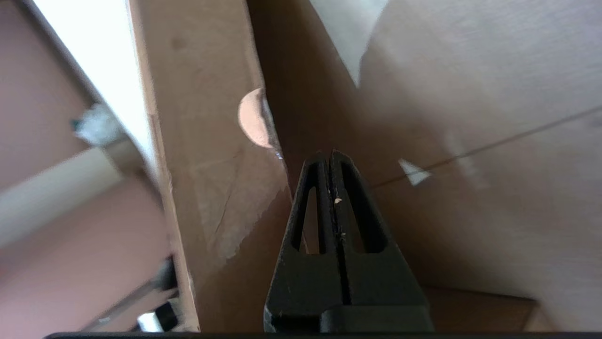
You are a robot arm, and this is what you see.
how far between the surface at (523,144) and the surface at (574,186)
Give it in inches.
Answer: 1.0 in
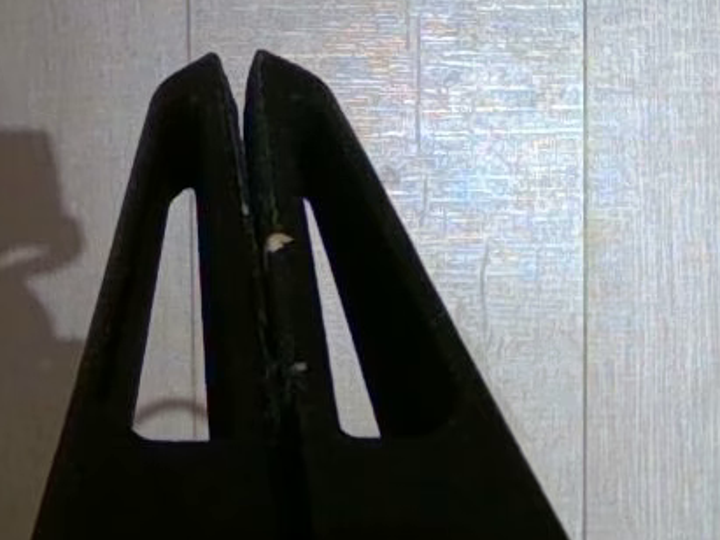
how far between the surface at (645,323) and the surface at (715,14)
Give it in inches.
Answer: 6.5 in
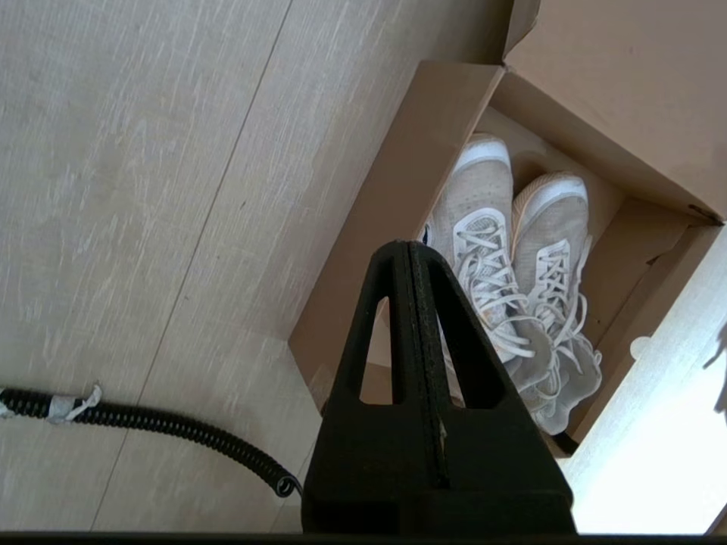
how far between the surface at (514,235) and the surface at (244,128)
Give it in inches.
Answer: 11.0 in
